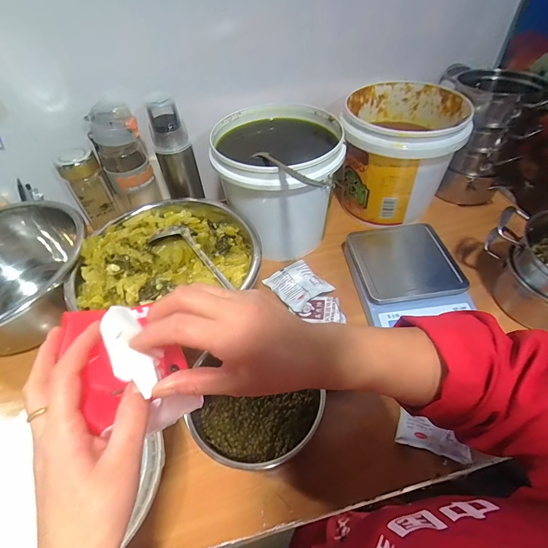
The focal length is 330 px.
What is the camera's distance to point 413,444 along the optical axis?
0.386m

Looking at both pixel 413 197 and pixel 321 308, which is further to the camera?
pixel 413 197

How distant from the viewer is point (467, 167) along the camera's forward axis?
63.3 cm

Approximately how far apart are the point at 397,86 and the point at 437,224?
11.85 inches

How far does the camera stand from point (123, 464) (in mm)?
194

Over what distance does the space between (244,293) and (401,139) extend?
409 millimetres

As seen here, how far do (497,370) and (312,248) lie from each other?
39.4cm

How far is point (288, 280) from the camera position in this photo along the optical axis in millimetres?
544

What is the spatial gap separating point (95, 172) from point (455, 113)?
2.090 ft

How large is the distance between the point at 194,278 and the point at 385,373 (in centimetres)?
28.1

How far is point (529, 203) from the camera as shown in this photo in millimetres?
653

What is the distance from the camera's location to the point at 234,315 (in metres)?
0.211

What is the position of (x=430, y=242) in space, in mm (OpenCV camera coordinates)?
(259, -52, 541)

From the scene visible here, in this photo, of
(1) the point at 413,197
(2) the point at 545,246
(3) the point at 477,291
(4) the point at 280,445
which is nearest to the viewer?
(4) the point at 280,445

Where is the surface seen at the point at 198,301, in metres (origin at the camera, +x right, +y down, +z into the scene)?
(-0.049, 0.018, 0.212)

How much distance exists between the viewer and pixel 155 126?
20.30 inches

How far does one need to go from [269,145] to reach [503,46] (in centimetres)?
52.6

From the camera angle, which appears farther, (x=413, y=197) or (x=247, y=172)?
(x=413, y=197)

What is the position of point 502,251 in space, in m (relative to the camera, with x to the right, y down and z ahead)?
(0.339, -0.033, 0.485)

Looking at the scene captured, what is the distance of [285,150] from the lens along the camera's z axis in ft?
2.353

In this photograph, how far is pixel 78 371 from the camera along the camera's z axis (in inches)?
8.26

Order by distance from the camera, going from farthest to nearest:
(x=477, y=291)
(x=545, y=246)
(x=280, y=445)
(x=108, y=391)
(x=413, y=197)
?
1. (x=413, y=197)
2. (x=477, y=291)
3. (x=545, y=246)
4. (x=280, y=445)
5. (x=108, y=391)

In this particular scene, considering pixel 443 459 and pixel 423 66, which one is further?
pixel 423 66
